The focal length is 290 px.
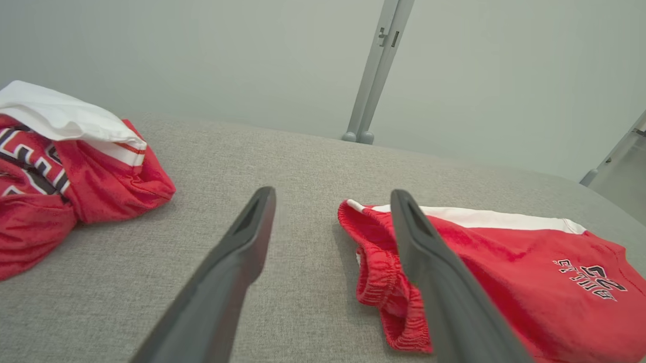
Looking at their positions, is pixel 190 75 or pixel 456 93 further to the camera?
pixel 456 93

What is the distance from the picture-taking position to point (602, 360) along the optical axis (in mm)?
193

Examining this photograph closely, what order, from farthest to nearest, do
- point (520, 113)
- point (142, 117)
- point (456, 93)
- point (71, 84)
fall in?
point (520, 113) → point (456, 93) → point (71, 84) → point (142, 117)

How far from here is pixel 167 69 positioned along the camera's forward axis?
59.8 cm

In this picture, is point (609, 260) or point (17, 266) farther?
point (609, 260)

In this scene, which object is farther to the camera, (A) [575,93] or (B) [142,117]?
(A) [575,93]

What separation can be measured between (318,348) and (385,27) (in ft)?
2.080

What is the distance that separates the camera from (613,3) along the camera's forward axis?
2.145 feet

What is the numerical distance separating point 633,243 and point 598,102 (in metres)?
0.656

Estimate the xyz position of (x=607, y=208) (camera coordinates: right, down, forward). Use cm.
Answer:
(49.6, 4.7, 47.8)

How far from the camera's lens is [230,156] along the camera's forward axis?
31.8cm

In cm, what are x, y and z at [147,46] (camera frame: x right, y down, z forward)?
(-35.3, -27.2, 56.6)

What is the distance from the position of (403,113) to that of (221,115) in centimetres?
45.9

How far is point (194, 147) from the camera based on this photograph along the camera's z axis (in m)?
0.317

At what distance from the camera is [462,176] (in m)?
0.419

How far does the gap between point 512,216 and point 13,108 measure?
1.448 ft

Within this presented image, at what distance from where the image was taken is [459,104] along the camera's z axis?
760 mm

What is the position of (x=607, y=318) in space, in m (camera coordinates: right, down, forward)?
(0.226, 0.109, 0.214)

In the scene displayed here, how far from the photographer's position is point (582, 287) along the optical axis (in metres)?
0.240

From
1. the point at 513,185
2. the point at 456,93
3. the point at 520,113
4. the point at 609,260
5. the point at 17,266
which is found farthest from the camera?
the point at 520,113

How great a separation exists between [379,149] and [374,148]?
11 millimetres

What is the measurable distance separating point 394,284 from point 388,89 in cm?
62.1

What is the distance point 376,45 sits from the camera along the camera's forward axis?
0.633 meters
